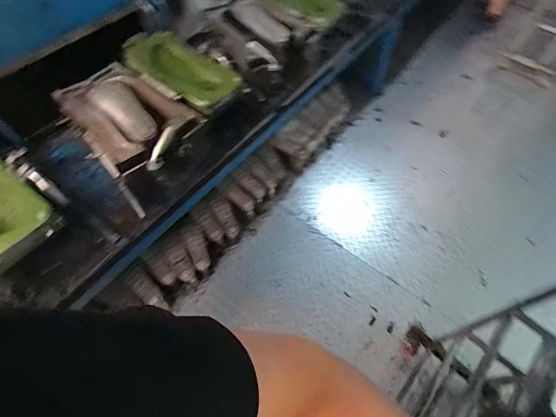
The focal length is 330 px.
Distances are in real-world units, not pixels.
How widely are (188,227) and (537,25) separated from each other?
2.487 metres

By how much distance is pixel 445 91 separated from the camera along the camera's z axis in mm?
2282

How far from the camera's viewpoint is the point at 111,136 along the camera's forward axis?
918mm

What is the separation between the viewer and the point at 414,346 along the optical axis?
132.7 cm

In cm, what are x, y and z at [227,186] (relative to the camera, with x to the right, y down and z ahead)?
(-23.0, -10.1, 154.0)

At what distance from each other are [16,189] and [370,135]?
1741 mm

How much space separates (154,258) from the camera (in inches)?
55.07

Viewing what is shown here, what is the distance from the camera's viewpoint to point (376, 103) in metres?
2.243

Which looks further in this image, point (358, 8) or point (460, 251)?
point (460, 251)

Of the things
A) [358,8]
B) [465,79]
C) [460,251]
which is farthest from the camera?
[465,79]

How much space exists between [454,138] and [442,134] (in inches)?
2.81

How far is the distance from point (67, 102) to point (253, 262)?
0.954m

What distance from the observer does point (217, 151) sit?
106.6 cm

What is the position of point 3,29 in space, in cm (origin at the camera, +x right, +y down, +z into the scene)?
(-88.5, -58.2, 114.7)

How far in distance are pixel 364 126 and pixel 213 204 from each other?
3.701 feet

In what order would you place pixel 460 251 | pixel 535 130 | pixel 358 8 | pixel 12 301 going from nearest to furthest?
pixel 12 301, pixel 358 8, pixel 460 251, pixel 535 130

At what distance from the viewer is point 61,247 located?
2.885 ft

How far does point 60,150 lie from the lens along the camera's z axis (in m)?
0.978

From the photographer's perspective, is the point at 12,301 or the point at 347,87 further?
the point at 347,87

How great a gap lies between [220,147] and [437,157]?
145.2cm

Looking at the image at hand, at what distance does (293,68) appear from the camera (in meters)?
1.157

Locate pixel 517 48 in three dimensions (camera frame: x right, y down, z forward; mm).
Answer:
(1641, -1097, 2136)
